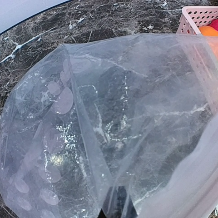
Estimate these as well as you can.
> is pixel (x=163, y=52) closer than 120 mm to the camera
[a] No
[b] Yes
a
> Depth of pixel (x=121, y=7) from the viewer?
[a] 96 mm
[b] 584 mm
[c] 175 mm
[d] 320 mm
d
> Can you tell how far pixel (x=77, y=57) is from the camera?
[a] 503 mm
[b] 873 mm
[c] 289 mm
[d] 1517 mm
c
> Tell me the distance between the camera and pixel (x=5, y=209).
[a] 229 mm
[b] 107 mm
[c] 489 mm
[d] 1043 mm
a
> Given 740 mm, is pixel (x=54, y=45) nearer the camera than that?
[a] No
[b] Yes
b
> Pixel (x=99, y=44): more than 140 mm from the lens or not?
[a] No
[b] Yes
b
